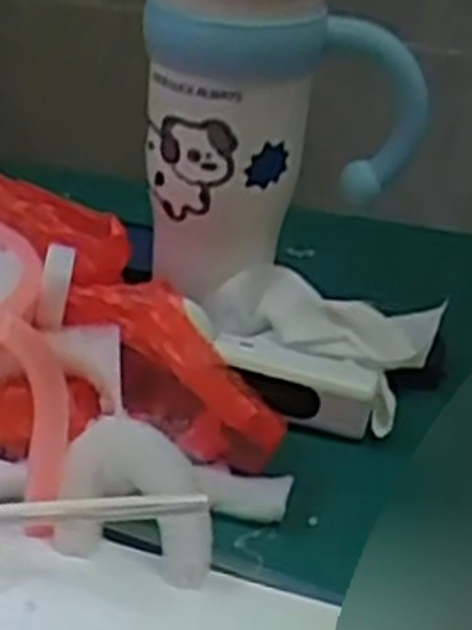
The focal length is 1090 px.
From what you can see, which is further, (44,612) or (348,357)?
(348,357)

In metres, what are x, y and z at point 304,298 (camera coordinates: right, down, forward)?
(0.042, -0.010, 0.680)

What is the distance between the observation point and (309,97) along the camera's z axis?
656 millimetres

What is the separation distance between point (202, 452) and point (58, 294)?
0.118 meters

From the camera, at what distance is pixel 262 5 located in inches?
24.67

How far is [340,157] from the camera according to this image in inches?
28.50

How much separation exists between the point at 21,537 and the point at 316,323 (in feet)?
0.783

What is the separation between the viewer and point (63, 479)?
507 mm

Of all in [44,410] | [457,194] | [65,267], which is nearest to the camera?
[44,410]

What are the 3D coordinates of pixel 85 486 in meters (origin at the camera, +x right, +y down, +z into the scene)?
(-0.072, 0.082, 0.513)

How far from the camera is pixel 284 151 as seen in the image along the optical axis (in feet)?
2.117

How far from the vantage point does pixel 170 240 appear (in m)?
0.658

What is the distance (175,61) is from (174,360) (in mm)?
170

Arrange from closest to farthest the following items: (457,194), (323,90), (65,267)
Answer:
(65,267), (323,90), (457,194)

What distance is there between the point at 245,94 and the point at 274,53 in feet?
0.090

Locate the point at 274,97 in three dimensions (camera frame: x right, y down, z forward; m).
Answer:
(0.021, -0.123, 0.643)

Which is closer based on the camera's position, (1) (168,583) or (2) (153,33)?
(1) (168,583)

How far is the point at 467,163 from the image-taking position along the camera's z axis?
49.43 inches

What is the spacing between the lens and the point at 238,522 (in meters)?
0.561

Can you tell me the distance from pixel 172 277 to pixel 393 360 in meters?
0.143

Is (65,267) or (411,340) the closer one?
(65,267)

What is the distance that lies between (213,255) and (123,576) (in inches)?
9.01

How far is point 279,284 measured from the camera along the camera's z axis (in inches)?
26.76
